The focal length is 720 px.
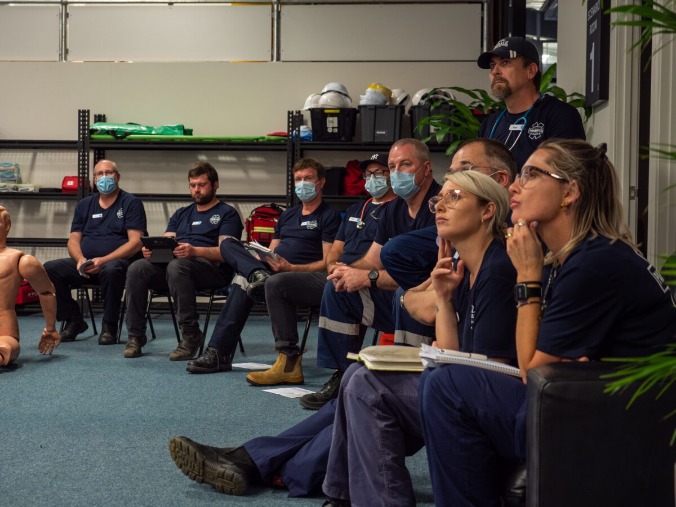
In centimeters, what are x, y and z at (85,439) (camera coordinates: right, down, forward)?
(-100, 74, 284)

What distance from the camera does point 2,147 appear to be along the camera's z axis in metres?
7.23

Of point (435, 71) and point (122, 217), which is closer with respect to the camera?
point (122, 217)

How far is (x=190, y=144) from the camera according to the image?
685cm

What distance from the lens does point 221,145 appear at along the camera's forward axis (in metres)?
6.80

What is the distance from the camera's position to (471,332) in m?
1.83

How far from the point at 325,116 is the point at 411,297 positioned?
4.24 m

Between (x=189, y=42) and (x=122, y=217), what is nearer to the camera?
(x=122, y=217)

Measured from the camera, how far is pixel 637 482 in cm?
133

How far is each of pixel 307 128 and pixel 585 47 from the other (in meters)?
3.42

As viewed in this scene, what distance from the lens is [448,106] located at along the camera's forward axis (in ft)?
21.0

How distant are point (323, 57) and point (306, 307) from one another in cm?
378

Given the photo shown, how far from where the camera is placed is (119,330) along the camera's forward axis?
5414 millimetres

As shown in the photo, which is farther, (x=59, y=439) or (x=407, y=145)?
(x=407, y=145)

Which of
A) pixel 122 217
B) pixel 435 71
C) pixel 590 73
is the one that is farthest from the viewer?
pixel 435 71

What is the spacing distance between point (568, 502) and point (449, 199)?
0.91m

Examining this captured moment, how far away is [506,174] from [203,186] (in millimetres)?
3183

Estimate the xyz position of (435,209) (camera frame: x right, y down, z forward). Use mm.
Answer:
(276, -125, 2021)

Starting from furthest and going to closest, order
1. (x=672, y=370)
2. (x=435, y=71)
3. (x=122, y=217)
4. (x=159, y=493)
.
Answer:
(x=435, y=71)
(x=122, y=217)
(x=159, y=493)
(x=672, y=370)

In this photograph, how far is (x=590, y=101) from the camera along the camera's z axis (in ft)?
11.9

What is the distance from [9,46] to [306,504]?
22.2 feet

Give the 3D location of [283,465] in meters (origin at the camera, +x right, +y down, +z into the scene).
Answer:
(-0.17, 0.67, 2.28)

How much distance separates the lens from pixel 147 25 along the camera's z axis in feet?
24.1
